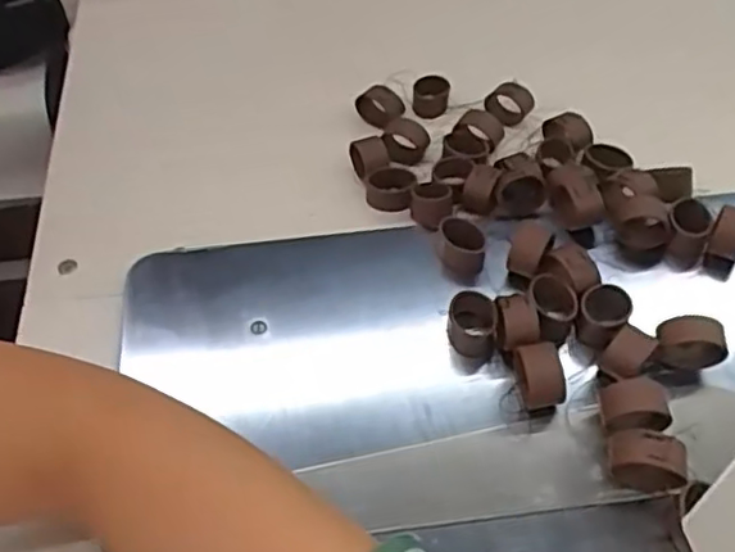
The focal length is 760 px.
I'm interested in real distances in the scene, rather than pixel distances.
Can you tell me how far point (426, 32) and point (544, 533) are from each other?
550 millimetres

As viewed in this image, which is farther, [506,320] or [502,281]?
[502,281]

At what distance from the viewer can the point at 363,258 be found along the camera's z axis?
462 mm

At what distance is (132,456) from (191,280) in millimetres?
171

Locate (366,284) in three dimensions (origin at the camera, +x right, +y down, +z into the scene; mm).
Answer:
(-1, 5, 452)

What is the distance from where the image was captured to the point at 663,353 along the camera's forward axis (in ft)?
1.30

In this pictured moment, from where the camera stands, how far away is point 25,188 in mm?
663

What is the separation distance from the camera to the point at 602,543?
34.7 centimetres

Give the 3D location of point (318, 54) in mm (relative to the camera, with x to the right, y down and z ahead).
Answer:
(-49, -221, 755)

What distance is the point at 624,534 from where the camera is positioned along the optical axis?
349mm

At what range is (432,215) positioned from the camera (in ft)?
1.55

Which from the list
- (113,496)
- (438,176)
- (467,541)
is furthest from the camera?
(438,176)

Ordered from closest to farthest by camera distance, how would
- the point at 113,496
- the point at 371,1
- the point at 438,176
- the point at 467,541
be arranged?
the point at 113,496 < the point at 467,541 < the point at 438,176 < the point at 371,1

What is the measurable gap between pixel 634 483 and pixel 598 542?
0.03 meters

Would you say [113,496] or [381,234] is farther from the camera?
[381,234]

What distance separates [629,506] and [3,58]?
2.037ft

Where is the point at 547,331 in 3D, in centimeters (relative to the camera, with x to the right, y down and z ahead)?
(9.6, 3.0, 40.7)

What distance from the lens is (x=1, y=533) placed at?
348 millimetres

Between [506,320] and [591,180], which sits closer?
[506,320]

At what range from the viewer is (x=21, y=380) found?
294 millimetres

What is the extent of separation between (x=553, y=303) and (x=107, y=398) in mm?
244

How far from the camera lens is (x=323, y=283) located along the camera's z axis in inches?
17.76

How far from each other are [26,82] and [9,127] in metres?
0.04
